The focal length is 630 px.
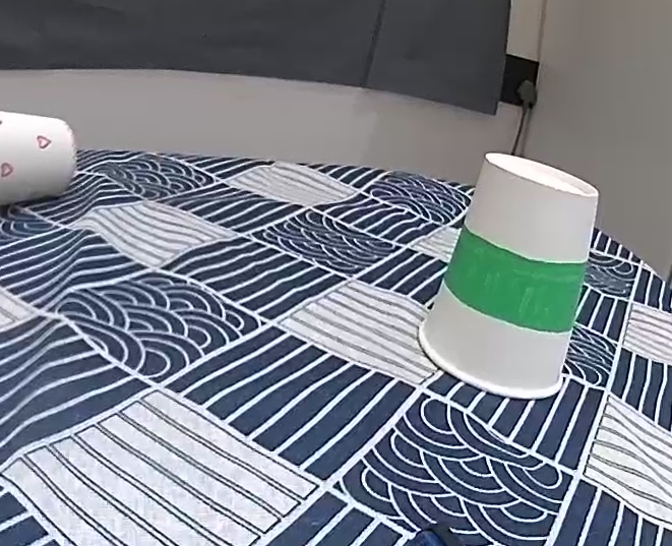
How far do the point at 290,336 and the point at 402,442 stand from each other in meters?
0.078

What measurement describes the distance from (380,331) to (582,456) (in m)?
0.112

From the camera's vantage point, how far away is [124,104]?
97.0cm

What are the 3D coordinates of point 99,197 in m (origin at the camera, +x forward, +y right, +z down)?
(0.382, -0.150, -0.051)

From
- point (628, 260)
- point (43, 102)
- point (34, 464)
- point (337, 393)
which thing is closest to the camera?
point (34, 464)

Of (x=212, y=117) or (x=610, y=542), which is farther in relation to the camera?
(x=212, y=117)

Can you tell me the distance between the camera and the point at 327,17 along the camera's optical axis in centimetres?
98.3

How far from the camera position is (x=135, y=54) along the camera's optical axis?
3.083 feet

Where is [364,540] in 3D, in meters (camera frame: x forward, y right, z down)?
(0.180, 0.012, 0.080)

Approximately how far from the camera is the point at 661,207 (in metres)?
0.791

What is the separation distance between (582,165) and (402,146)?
31.9 cm

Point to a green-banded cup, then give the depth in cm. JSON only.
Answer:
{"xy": [514, 289], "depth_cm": 25.9}

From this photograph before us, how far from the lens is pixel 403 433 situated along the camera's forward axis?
234 millimetres

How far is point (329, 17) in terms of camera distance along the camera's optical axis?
0.984 metres

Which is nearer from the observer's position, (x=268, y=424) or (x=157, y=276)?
(x=268, y=424)

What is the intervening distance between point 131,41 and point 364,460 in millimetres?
901

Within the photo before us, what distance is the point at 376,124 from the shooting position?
1.072 meters

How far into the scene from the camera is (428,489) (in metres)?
0.208
